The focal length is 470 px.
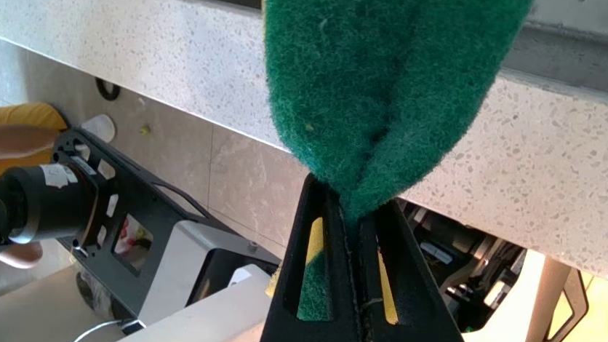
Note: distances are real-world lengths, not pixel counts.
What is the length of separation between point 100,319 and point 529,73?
2.04 meters

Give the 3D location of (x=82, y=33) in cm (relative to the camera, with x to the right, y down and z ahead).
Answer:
(-23.8, -14.7, 50.7)

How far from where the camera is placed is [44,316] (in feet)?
6.34

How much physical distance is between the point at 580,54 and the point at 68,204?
0.52m

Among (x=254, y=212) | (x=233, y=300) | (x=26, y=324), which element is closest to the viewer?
(x=233, y=300)

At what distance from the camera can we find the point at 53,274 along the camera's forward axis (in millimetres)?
2117

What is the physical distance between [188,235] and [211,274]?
0.05 m

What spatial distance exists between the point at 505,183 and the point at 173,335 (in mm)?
249

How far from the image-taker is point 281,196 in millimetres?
1544

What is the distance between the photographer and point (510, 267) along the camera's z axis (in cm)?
102.9

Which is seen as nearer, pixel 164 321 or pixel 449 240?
pixel 164 321

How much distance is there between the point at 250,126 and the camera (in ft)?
1.34

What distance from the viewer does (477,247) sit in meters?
1.02

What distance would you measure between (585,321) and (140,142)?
63.94 inches

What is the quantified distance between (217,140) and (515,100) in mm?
1431

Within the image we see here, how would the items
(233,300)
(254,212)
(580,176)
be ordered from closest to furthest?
(580,176)
(233,300)
(254,212)

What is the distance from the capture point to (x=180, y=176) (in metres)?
1.80

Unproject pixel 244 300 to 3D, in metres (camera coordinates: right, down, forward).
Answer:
(-0.052, 0.112, 0.398)

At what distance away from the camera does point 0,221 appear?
46.5cm

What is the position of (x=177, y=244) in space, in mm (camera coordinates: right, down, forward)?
(-137, 79, 496)

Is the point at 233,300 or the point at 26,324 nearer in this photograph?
the point at 233,300

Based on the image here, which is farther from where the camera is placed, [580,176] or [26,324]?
[26,324]

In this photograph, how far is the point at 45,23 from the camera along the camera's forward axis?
21.39 inches
